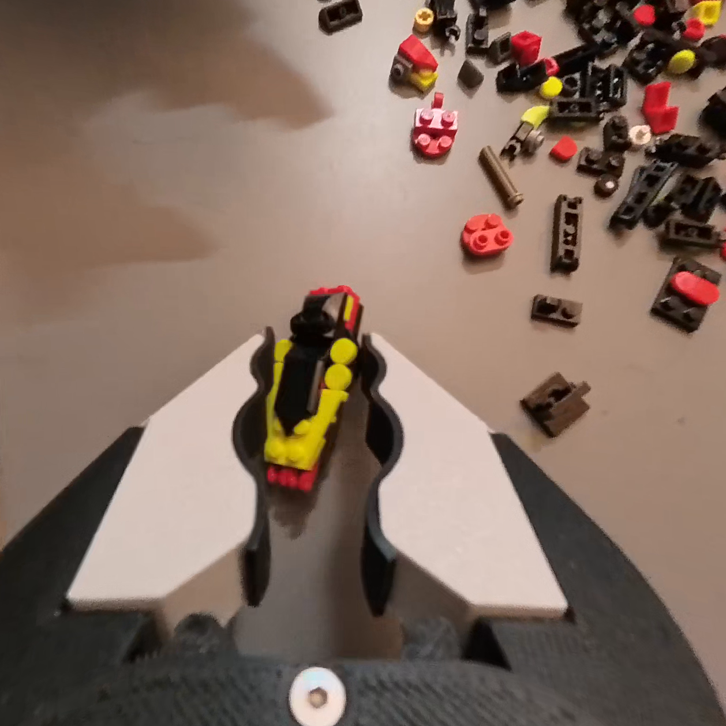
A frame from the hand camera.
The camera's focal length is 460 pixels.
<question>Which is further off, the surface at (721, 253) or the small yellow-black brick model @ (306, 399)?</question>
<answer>the surface at (721, 253)</answer>
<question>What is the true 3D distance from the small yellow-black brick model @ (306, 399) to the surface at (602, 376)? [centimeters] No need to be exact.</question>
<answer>11 cm</answer>
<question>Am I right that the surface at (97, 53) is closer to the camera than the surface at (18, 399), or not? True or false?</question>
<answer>false</answer>
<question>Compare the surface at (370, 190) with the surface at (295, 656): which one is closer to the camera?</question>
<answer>the surface at (295, 656)</answer>
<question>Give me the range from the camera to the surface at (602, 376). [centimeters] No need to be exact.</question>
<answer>17 cm</answer>
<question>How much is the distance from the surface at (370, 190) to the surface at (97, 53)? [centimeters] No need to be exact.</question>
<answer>12 cm</answer>
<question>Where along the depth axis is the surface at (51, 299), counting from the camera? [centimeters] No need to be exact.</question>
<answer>15 cm</answer>
